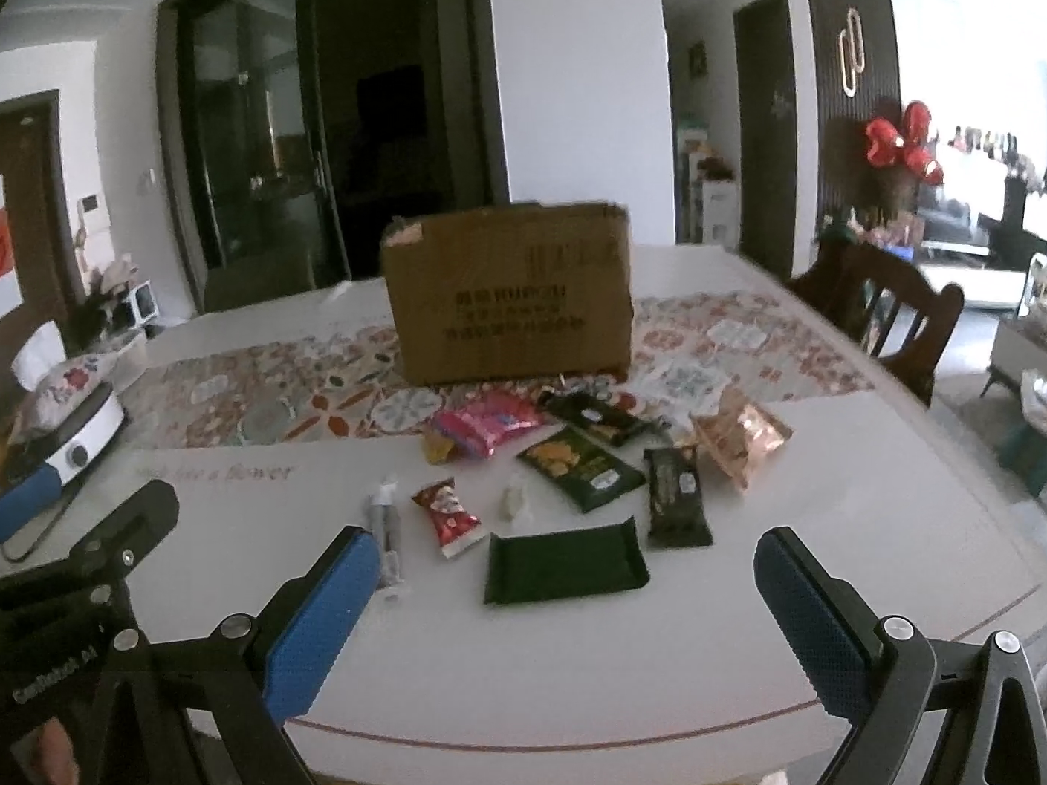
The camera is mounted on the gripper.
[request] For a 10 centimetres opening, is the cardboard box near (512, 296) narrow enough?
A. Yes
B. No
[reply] B
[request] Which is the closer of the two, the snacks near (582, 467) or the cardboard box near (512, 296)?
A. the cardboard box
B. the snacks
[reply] B
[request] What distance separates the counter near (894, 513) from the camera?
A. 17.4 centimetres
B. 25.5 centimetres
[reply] B
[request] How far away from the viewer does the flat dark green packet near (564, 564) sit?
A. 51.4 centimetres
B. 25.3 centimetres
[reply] B
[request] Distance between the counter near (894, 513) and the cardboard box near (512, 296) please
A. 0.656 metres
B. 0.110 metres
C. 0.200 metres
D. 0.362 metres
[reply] D
